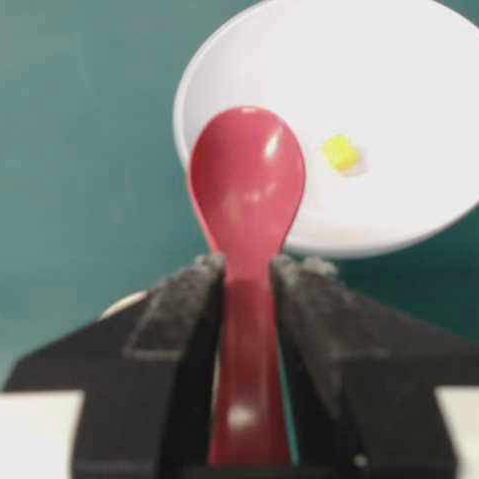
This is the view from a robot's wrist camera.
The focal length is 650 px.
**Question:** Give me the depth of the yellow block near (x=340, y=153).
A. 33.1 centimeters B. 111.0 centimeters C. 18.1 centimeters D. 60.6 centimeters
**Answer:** A

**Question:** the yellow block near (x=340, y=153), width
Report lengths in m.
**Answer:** 0.015 meters.

